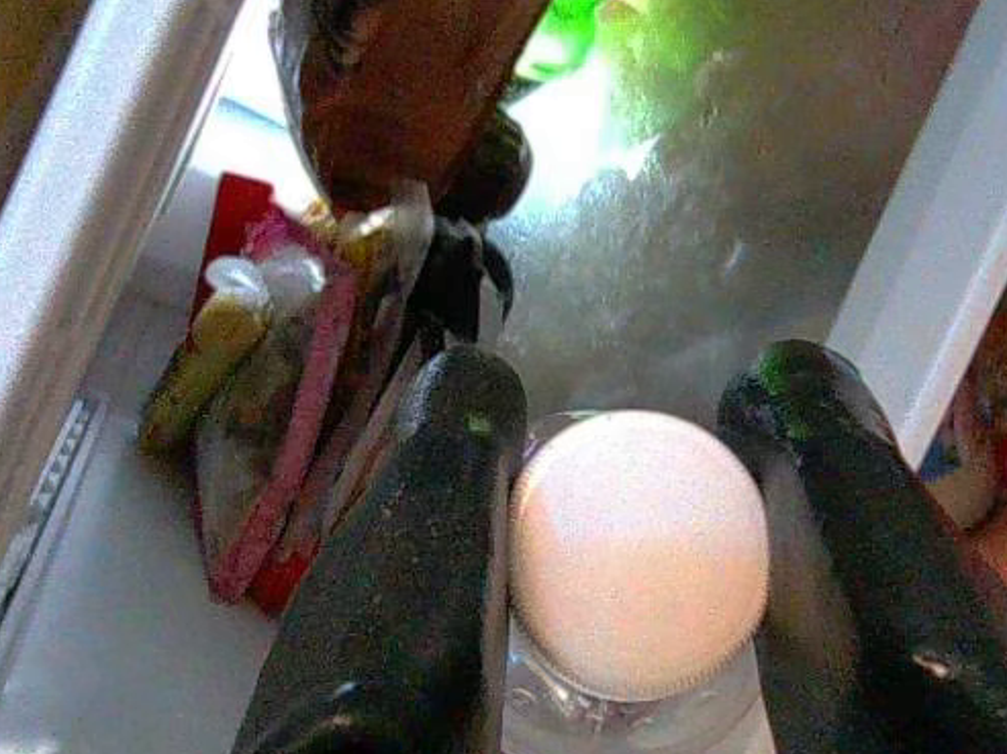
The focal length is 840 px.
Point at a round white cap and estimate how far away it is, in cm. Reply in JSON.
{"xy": [640, 552], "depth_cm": 7.8}
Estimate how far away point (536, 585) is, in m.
0.077
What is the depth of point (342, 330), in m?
0.356
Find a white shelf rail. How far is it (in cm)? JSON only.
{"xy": [971, 215], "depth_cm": 18.4}
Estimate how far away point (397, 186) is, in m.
0.355
